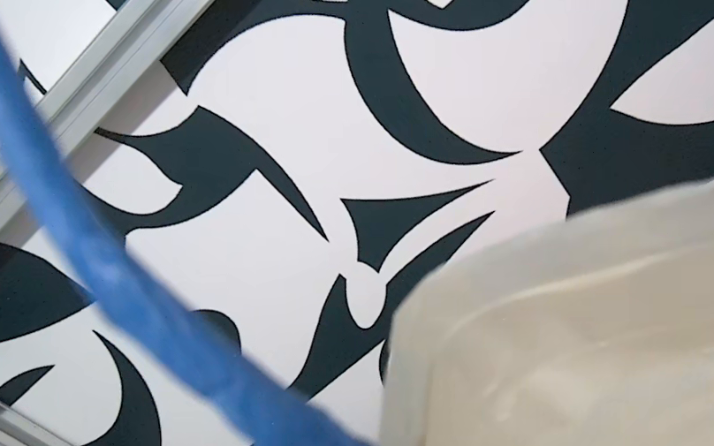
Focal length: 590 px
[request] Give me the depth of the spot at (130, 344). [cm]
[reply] 46.8
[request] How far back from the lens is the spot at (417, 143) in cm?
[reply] 41.2
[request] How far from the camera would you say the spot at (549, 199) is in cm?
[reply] 43.2
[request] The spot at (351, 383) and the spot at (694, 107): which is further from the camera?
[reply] spot at (351, 383)
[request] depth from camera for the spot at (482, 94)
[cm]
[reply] 39.9
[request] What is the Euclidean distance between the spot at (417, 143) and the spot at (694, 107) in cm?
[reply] 19.4
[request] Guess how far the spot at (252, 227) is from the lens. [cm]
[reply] 43.3
